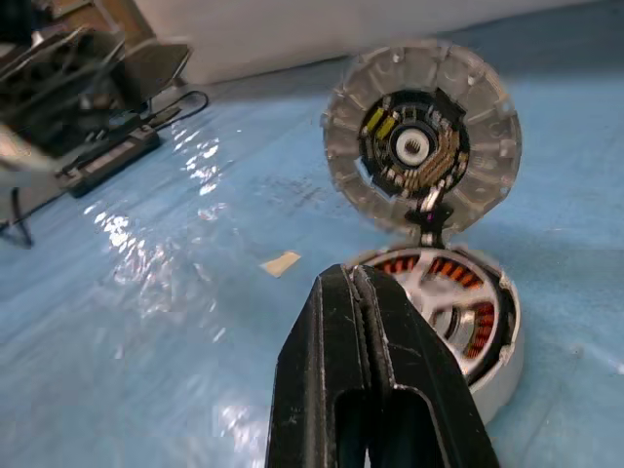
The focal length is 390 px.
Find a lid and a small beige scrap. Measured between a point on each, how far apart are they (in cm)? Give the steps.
Lid: pixel (421, 124), depth ≈ 17.3 cm
Small beige scrap: pixel (276, 267), depth ≈ 28.3 cm
Difference in the image plane ≈ 10.4 cm
Depth difference = 28.3 - 17.3 = 11.0 cm
Straight-line distance = sqrt(difference in the image plane^2 + depth difference^2) = sqrt(10.4^2 + 11.0^2) = 15.1 cm
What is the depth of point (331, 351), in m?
0.065
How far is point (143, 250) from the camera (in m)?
0.397
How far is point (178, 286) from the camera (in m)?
0.313
